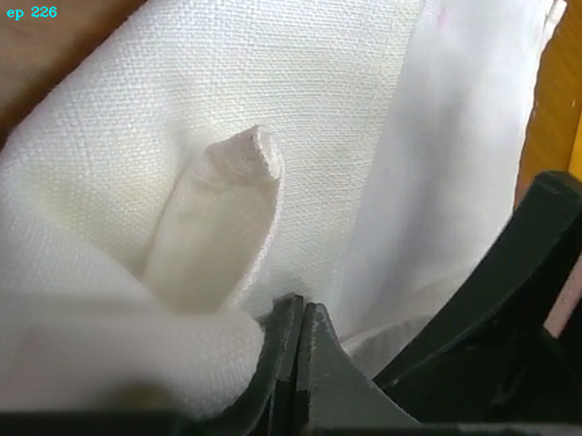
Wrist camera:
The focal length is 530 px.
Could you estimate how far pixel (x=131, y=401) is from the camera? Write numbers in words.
seventy-one millimetres

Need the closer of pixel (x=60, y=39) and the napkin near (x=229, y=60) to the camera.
pixel (x=60, y=39)

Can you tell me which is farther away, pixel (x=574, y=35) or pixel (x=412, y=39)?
pixel (x=574, y=35)

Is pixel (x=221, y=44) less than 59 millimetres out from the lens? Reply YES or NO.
NO

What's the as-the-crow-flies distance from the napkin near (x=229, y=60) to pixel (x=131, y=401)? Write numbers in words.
seventy-two millimetres

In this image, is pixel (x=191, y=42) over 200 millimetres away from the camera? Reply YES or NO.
NO

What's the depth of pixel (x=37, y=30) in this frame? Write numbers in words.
eighty-seven millimetres

